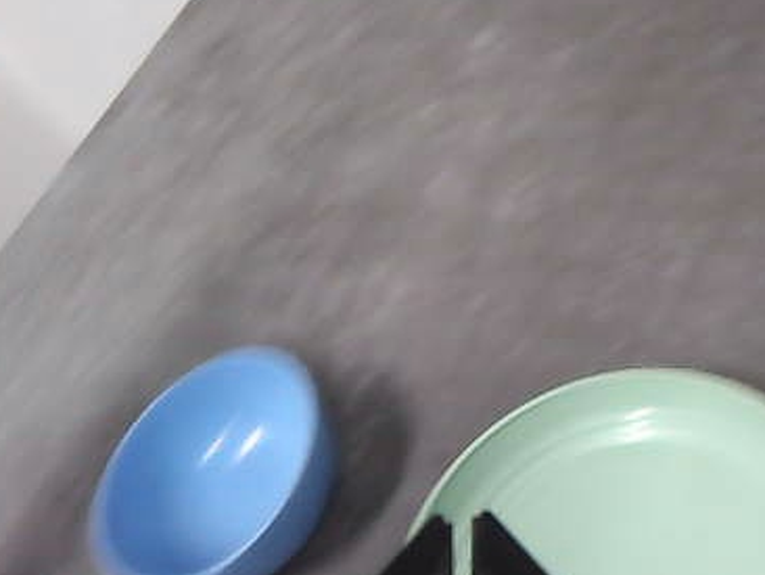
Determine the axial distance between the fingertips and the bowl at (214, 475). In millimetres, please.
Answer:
356 millimetres
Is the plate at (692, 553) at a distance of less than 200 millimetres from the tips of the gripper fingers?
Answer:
No
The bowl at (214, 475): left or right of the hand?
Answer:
Left
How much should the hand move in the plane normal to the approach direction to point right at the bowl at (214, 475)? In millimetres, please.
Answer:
136 millimetres left / 201 millimetres down
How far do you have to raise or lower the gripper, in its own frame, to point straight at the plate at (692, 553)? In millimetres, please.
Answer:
154 millimetres down
